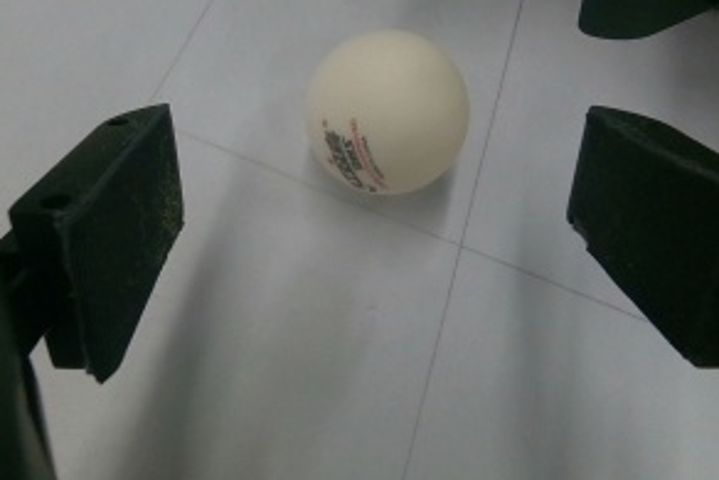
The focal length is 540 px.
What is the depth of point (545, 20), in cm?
18.7
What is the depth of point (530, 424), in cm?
12.9
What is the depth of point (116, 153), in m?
0.084
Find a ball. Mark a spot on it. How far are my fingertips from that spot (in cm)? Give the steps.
Where the fingertips would meet: at (365, 161), depth ≈ 10.8 cm
Ball: at (387, 112), depth ≈ 11.5 cm
Ahead = object depth - fingertip depth = 11.5 - 10.8 = 0.7 cm
Right of the fingertips ≈ 0.5 cm
Down from the fingertips ≈ -1.1 cm
Straight-line distance = sqrt(ahead^2 + right^2 + down^2) = sqrt(0.7^2 + 0.5^2 + (-1.1)^2) = 1.4 cm
